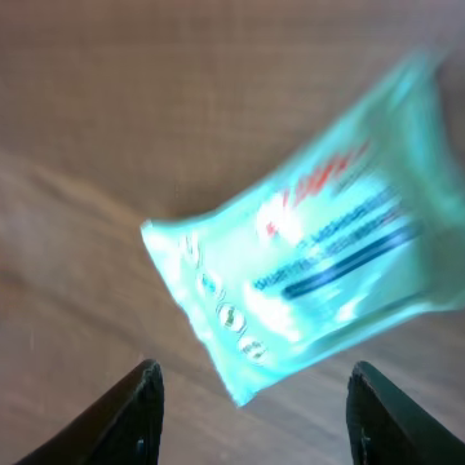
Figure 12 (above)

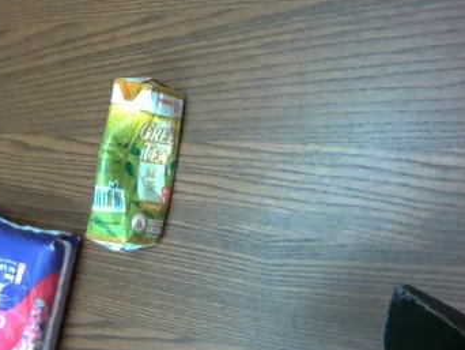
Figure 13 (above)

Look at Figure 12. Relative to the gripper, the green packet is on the right.
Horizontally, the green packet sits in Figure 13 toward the left.
